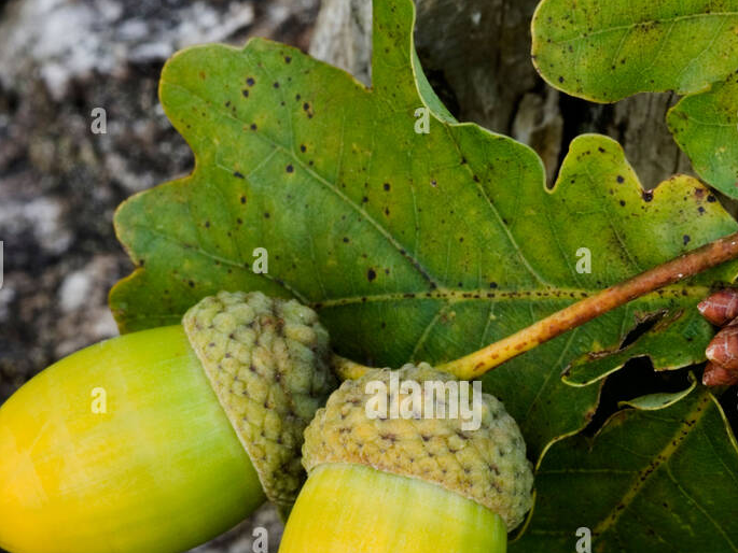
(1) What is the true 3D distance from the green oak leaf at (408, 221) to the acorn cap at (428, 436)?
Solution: Estimated: 0.02 metres.
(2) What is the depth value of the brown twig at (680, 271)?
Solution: It's 0.14 metres away.
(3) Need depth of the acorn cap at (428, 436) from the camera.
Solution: Depth: 0.13 metres.
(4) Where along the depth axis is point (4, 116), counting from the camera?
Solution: Close to 0.22 metres.
